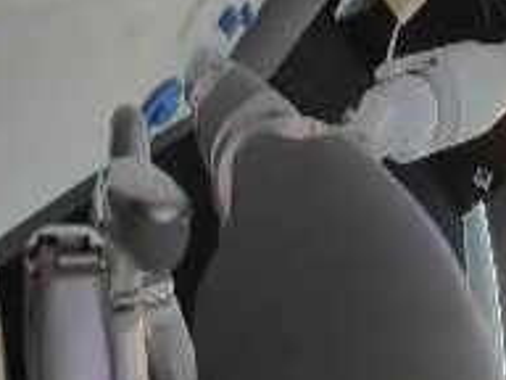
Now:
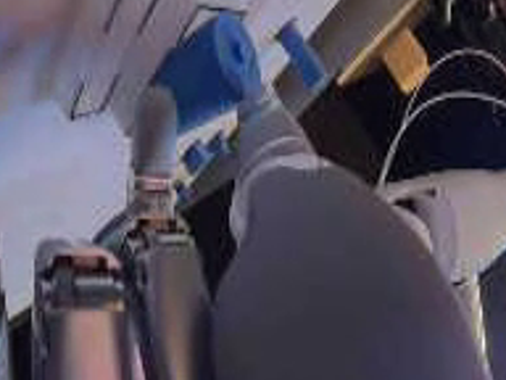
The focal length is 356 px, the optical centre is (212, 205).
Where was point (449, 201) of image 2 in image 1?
[450, 71]
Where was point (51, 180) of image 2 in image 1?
[129, 2]
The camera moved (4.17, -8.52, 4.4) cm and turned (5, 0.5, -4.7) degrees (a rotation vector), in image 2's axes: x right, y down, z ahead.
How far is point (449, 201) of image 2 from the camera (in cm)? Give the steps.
In image 1: (450, 71)
Lens distortion: too large to triangulate
Depth by eye ≈ 36.2 cm
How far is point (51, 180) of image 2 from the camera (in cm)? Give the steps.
In image 1: (129, 2)
Lens distortion: too large to triangulate
Depth by eye ≈ 19.2 cm
